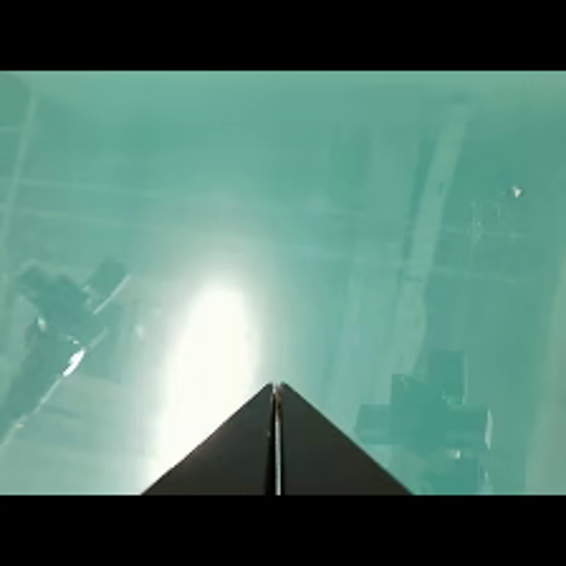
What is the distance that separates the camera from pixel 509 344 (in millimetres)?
348

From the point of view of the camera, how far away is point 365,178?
0.38m

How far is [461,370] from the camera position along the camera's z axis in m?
0.35

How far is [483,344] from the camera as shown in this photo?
352mm

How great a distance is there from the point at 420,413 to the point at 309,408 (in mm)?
229

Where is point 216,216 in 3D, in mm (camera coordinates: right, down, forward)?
(-21, -69, 406)

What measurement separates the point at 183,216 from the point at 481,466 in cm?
25.4

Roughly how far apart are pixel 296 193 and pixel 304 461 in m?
0.29

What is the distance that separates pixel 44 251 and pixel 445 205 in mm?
288

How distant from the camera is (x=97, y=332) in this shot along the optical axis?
42.4 centimetres

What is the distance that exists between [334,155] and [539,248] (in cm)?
13.9

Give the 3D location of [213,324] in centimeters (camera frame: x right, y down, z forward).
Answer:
(-2.2, 0.7, 40.1)

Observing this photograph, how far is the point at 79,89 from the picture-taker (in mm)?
444

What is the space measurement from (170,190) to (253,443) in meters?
0.32

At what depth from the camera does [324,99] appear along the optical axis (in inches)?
15.36

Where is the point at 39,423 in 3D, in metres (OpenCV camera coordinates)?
(-0.151, 0.079, 0.423)

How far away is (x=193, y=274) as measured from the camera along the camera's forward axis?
40.8 centimetres

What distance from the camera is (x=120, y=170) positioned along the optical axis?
1.408 feet
